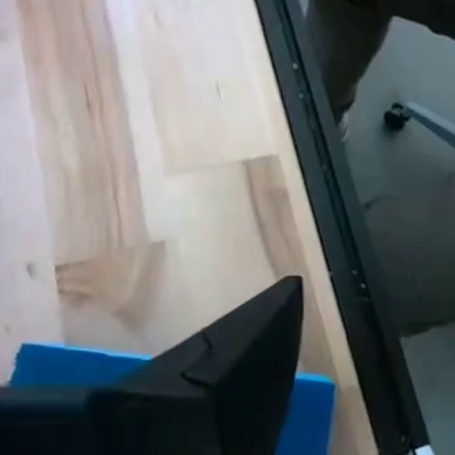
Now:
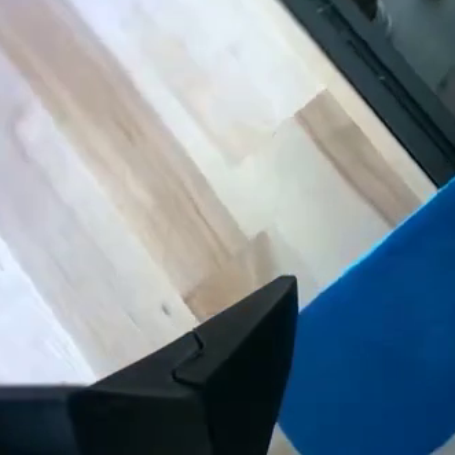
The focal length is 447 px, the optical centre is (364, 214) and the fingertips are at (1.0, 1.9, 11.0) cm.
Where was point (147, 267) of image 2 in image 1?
[37, 224]
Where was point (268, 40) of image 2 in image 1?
[250, 96]
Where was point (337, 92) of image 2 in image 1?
[284, 161]
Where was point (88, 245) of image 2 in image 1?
out of view
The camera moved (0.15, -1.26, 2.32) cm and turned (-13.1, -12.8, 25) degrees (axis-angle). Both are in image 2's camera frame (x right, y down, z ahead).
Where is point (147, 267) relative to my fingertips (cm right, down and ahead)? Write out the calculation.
In image 1: (37, 224)
Lens distortion: small
With the camera's turn undone = (37, 224) rotated by (13.1, 12.8, -25) degrees = (180, 230)
Parallax in y = 230 - 267 = -37 px
Pixels from centre = 230 - 214 = 16 px
Depth = (focal length · move down - pixels from centre · move ahead) / parallax = (447 · (-1.26) - 16 · 2.32) / (-37) = (-563.22 - 37.12) / (-37) = -600.34 / (-37) = 16.2 cm
Right of the camera = (x - centre x) · depth / focal length = (147 - 364) · 16.2 / 447 = -7.9 cm
Down from the camera = (y - centre y) · depth / focal length = (267 - 214) · 16.2 / 447 = 1.9 cm
Offset = (right, down, depth) - fingertips = (-7.9, 1.9, 16.2) - (1.0, 1.9, 11.0) = (-8.9, 0.0, 5.2) cm
Between the fingers? no
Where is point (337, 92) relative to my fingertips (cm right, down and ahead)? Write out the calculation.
In image 1: (284, 161)
Lens distortion: small
With the camera's turn undone = (284, 161) rotated by (13.1, 12.8, -25) degrees = (343, 77)
Parallax in y = 77 - 92 = -15 px
Pixels from centre = 77 - 214 = -137 px
Depth = (focal length · move down - pixels from centre · move ahead) / parallax = (447 · (-1.26) - (-137) · 2.32) / (-15) = (-563.22 - (-317.84)) / (-15) = -245.38 / (-15) = 16.4 cm
Right of the camera = (x - centre x) · depth / focal length = (337 - 364) · 16.4 / 447 = -1.0 cm
Down from the camera = (y - centre y) · depth / focal length = (92 - 214) · 16.4 / 447 = -4.5 cm
Offset = (right, down, depth) - fingertips = (-1.0, -4.5, 16.4) - (1.0, 1.9, 11.0) = (-2.0, -6.4, 5.4) cm
Between the fingers? no
